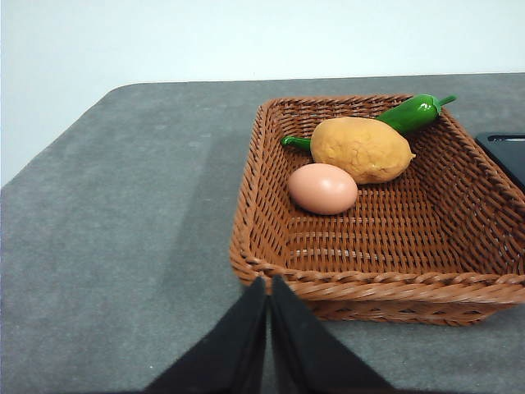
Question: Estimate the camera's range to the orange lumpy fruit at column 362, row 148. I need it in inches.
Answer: Somewhere near 13.0in.

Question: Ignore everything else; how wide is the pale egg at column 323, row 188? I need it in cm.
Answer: roughly 5.9cm

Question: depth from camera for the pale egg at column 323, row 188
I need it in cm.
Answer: Depth: 30.4cm.

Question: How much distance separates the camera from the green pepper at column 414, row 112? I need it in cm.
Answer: 37.2cm.

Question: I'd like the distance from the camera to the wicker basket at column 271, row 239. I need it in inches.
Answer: Around 10.6in.

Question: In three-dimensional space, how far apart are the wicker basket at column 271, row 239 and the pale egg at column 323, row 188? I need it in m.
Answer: Close to 0.067m.

